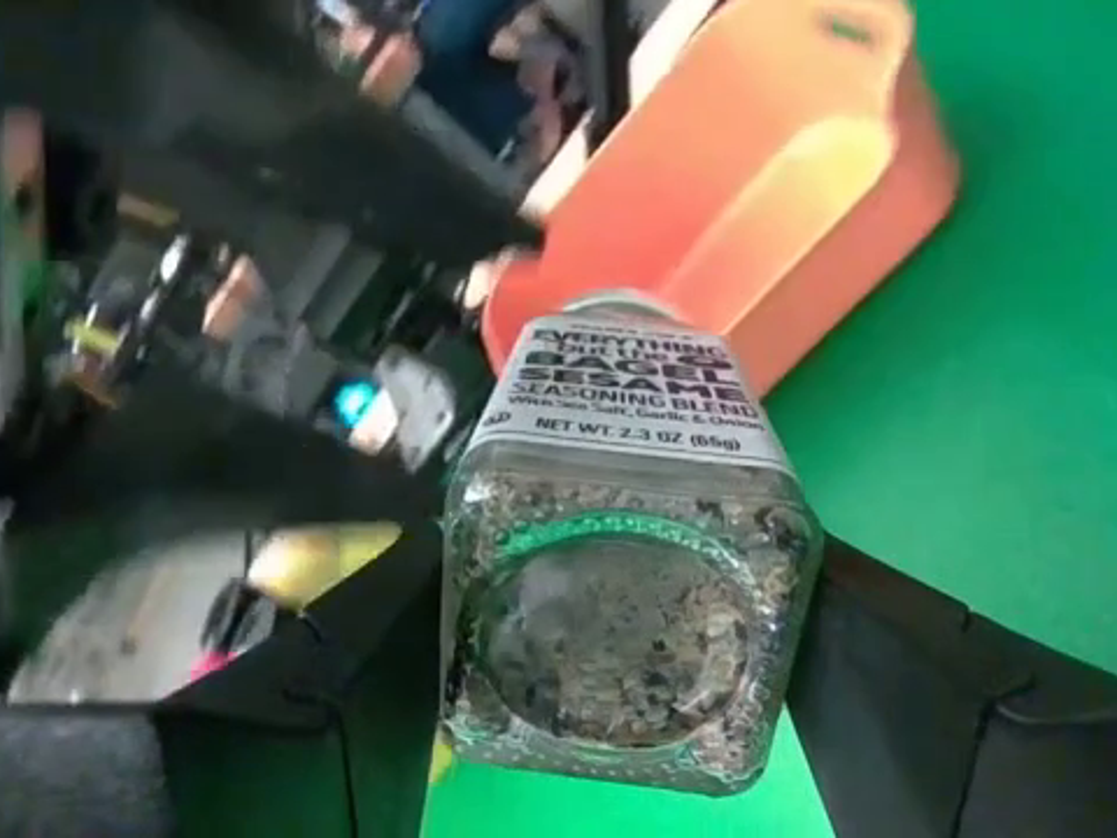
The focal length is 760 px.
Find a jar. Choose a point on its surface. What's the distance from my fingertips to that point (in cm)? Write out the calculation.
Where the fingertips would meet: pixel (603, 558), depth ≈ 11.0 cm
Jar: pixel (631, 557), depth ≈ 8.1 cm
Ahead = object depth - fingertip depth = 8.1 - 11.0 = -2.9 cm
Right of the fingertips ≈ 0.1 cm
Down from the fingertips ≈ -0.5 cm
Straight-line distance = √(ahead² + right² + down²) = √((-2.9)² + 0.1² + (-0.5)²) = 2.9 cm
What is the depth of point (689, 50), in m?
0.355
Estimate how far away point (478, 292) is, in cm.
50.3
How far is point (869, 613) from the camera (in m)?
0.074
